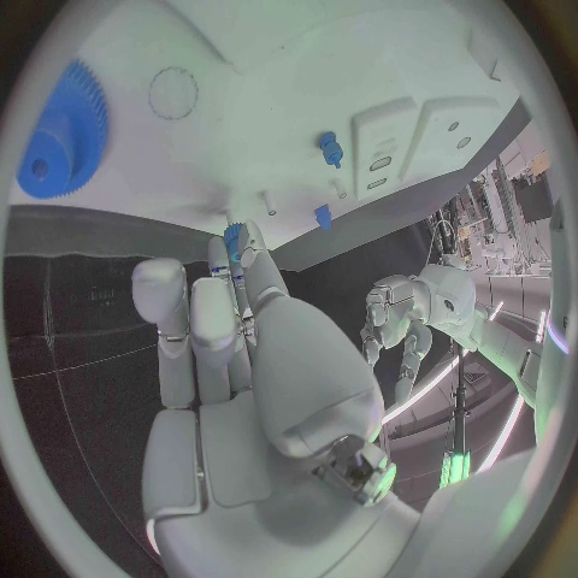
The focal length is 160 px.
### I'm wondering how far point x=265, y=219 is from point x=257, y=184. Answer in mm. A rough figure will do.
Roughly 66mm

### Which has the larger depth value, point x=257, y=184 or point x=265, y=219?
Point x=265, y=219

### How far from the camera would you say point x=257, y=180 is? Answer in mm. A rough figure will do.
Roughly 122mm

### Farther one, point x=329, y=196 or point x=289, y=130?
Point x=329, y=196

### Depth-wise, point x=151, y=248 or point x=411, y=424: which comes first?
Point x=151, y=248

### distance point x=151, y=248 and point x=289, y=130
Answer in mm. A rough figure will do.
Roughly 165mm

